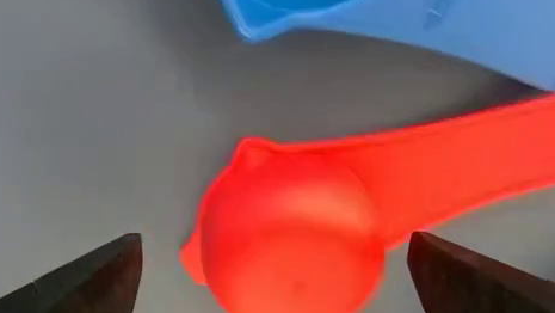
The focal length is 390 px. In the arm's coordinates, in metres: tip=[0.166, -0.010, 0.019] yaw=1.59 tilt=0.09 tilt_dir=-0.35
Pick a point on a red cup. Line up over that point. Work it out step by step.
Red cup: at (291, 256)
Where the gripper would land: (287, 245)
Offset right in the picture ≈ 0.002 m
Offset up in the picture ≈ -0.004 m
Picture right, in the arm's axes = (cos(yaw), sin(yaw)) = (cos(1.59), sin(1.59)) = (-0.019, 1.000)
Picture up, in the arm's axes = (-sin(yaw), cos(yaw)) = (-1.000, -0.019)
Move = offset right * picture right + offset up * picture up = 0.002 * (-0.019, 1.000) + (-0.004) * (-1.000, -0.019) = (0.004, 0.002) m
Target = tip + move = (0.166, -0.010) + (0.004, 0.002) = (0.170, -0.008) m
Distance to move = sqrt(0.004^2 + 0.002^2) = 0.004 m
Lined up to begin with (within 0.02 m)? 0.004 < 0.02, so yes
